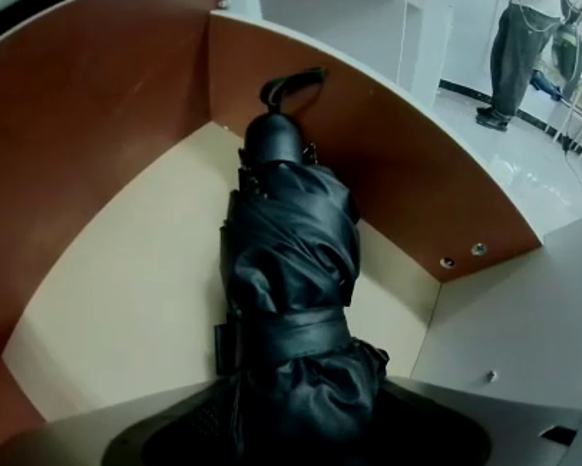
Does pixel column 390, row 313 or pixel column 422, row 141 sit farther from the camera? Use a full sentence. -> Of pixel column 390, row 313 and pixel column 422, row 141, the one farther from the camera is pixel column 390, row 313.
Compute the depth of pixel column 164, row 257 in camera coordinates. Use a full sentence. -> From the viewpoint of this photo, pixel column 164, row 257 is 13.1 centimeters away.
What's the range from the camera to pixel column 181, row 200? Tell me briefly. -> Pixel column 181, row 200 sits 15.2 centimeters from the camera.
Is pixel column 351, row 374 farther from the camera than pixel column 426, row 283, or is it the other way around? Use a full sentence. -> Of pixel column 351, row 374 and pixel column 426, row 283, the one sitting further away is pixel column 426, row 283.
